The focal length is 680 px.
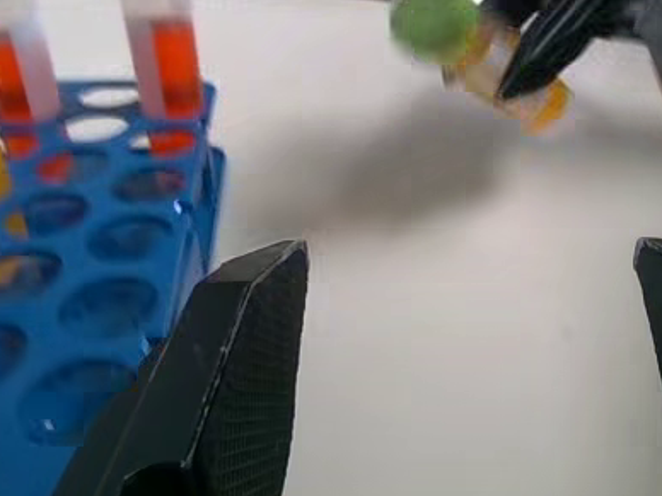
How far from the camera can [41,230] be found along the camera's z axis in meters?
0.250

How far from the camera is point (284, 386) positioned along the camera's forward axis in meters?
0.092

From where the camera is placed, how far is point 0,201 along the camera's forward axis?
0.256 meters

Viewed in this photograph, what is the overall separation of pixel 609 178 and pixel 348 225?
147mm

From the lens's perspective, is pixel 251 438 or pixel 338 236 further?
pixel 338 236

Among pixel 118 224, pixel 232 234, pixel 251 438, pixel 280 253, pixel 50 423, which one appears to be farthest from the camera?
pixel 232 234

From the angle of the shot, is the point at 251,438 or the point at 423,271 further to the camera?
the point at 423,271

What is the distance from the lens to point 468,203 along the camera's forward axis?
0.331 metres

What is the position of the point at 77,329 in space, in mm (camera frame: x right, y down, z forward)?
(-71, 23, 201)

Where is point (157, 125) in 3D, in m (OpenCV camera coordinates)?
(-0.077, -0.055, 0.308)

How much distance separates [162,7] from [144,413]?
0.261m

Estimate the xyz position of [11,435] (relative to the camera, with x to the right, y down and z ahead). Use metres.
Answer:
(-0.073, 0.043, 0.167)

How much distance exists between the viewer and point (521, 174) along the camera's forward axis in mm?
351

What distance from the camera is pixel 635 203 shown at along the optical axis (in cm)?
32.6

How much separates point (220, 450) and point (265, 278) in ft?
0.081

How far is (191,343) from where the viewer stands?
7.3 cm

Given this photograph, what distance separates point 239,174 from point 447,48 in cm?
13.2

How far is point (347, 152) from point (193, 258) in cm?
14.9

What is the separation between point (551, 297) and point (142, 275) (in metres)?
0.161

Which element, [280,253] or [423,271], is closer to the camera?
[280,253]

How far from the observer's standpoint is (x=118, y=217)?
24.3 cm

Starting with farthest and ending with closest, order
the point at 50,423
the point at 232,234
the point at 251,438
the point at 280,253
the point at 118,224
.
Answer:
1. the point at 232,234
2. the point at 118,224
3. the point at 50,423
4. the point at 280,253
5. the point at 251,438

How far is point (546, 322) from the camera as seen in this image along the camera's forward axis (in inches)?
10.30
